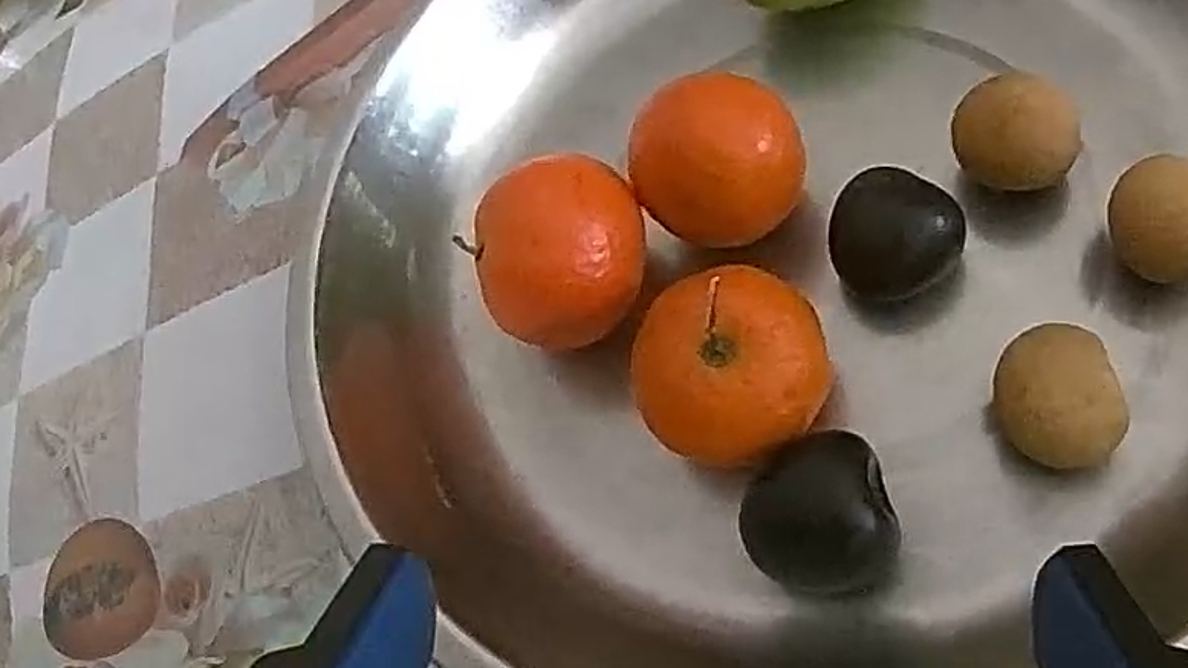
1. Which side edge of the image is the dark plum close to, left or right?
Right
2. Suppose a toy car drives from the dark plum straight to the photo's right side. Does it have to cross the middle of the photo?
No
